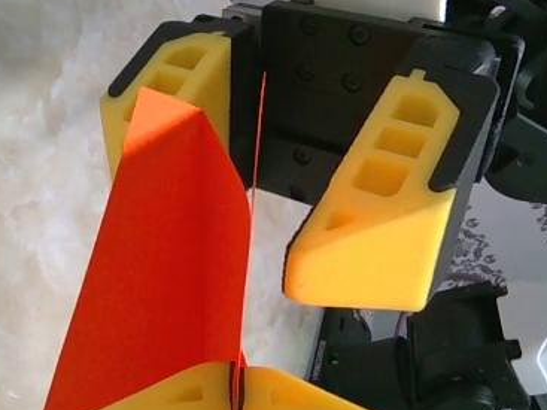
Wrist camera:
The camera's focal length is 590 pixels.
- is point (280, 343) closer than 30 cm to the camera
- No
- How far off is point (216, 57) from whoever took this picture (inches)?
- 6.5 in
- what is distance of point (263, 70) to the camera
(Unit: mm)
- 195 mm
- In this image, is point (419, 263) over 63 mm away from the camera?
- Yes
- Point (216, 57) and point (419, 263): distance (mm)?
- 80 mm
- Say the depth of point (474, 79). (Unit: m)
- 0.151 m
